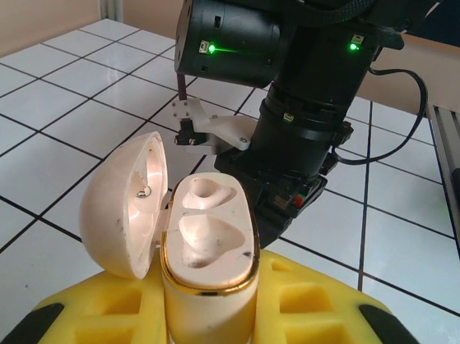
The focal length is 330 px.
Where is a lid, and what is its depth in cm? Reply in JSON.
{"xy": [123, 202], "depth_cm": 6.3}
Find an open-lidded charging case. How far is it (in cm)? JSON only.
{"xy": [205, 233], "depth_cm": 7.9}
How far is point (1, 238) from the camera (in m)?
0.29
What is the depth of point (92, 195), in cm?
6.5
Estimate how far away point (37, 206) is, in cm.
32.3
